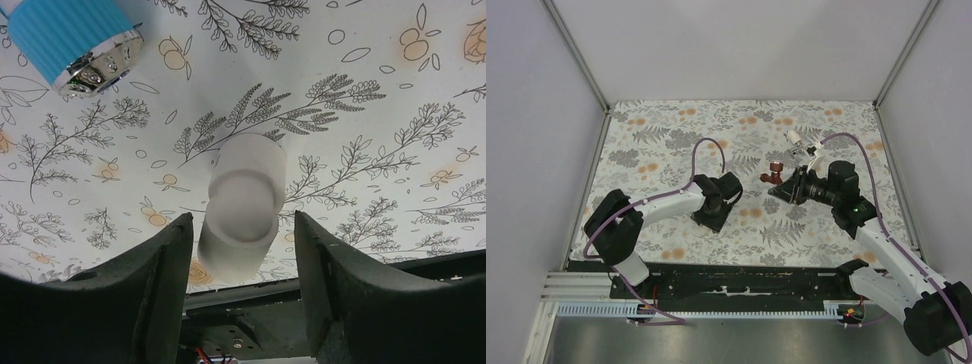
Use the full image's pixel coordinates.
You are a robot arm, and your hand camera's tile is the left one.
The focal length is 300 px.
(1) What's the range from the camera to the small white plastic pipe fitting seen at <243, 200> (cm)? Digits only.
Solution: 12.4
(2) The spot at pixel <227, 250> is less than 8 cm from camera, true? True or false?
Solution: False
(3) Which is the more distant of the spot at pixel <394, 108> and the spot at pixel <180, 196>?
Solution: spot at pixel <180, 196>
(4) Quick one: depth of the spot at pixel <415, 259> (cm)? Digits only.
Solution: 20.9
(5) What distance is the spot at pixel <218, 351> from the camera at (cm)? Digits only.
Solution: 33.2
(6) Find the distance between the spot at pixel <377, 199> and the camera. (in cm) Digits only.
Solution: 17.2
